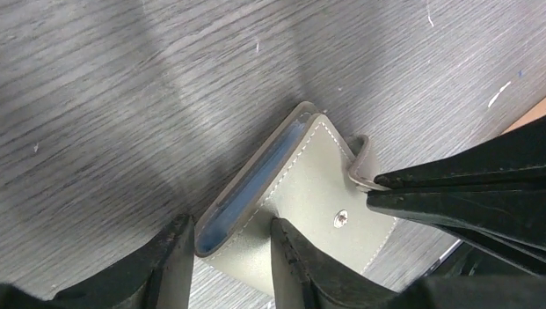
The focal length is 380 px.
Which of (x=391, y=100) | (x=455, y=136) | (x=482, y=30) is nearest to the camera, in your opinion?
(x=391, y=100)

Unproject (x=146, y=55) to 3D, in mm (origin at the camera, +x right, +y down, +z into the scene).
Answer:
(-38, -30, 112)

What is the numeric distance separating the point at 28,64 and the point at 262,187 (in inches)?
3.39

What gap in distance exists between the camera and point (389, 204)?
0.514ft

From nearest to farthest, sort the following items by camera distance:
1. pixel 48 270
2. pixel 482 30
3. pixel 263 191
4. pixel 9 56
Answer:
pixel 9 56 → pixel 48 270 → pixel 263 191 → pixel 482 30

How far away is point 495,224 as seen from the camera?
11.8 cm

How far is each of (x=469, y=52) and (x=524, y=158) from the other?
146mm

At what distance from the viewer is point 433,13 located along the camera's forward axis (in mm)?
201

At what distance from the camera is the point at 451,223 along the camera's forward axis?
0.142m

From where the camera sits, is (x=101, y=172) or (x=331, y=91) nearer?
(x=101, y=172)

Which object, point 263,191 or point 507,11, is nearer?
point 263,191

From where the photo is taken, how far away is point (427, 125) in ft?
0.807

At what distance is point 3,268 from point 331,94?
141mm

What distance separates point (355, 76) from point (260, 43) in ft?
0.194

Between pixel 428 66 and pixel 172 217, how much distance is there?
0.529 feet

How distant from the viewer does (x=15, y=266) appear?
108 millimetres

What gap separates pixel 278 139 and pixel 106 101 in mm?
70

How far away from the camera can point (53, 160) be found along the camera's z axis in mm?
105

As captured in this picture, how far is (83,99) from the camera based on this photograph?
0.104 metres

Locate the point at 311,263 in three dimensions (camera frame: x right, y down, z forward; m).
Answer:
(0.009, 0.026, 0.092)

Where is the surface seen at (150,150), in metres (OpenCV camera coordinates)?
(-0.041, -0.001, 0.125)

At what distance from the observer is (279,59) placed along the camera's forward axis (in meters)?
0.147

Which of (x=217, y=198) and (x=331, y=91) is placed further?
(x=331, y=91)
